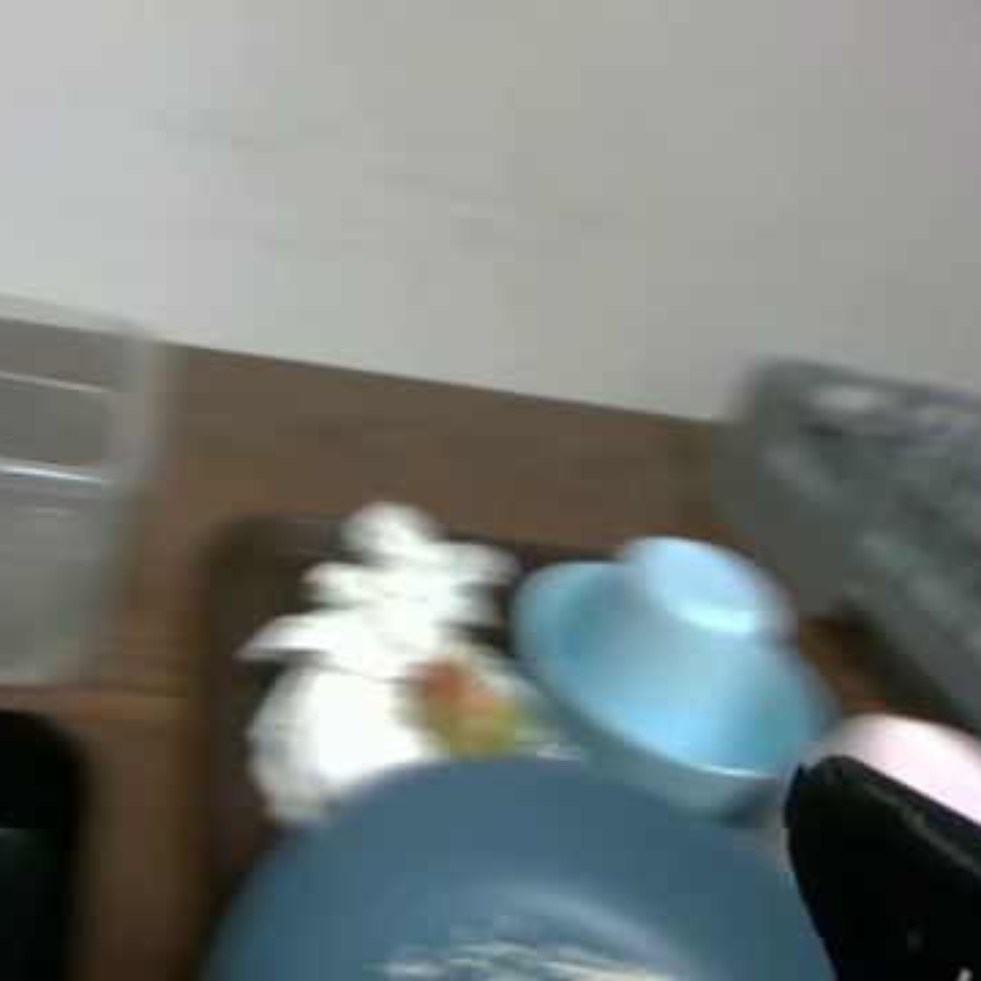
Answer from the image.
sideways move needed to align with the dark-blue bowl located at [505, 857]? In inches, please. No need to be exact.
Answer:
2 to the right
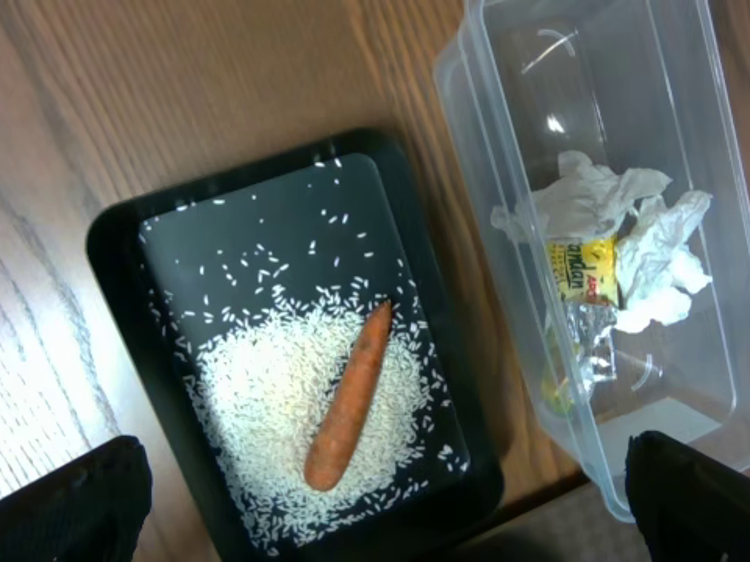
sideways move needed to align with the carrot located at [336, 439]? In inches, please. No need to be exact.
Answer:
1 to the left
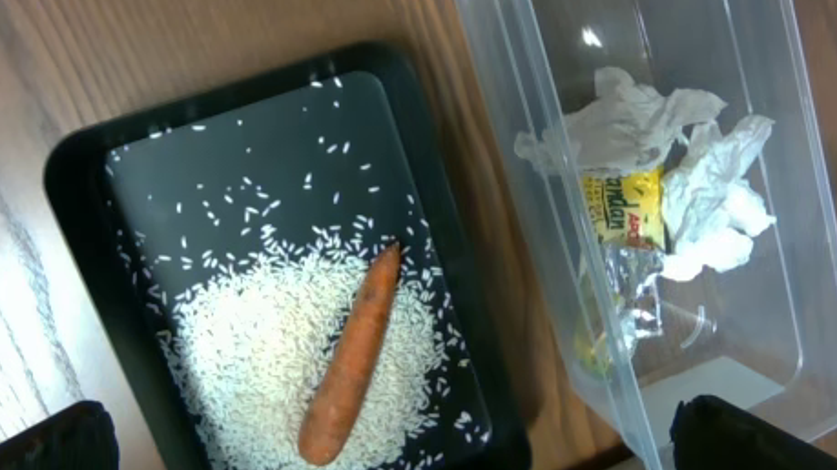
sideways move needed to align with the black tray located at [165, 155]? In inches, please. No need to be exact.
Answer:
5 to the left
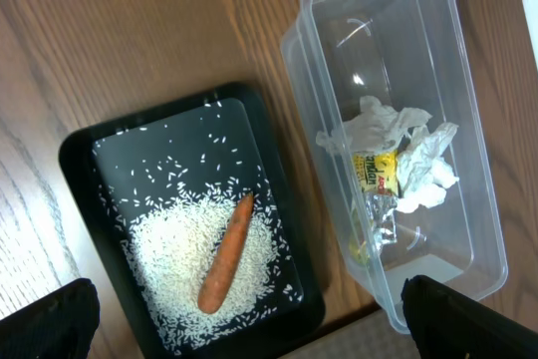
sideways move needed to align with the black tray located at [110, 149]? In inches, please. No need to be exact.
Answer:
5 to the left
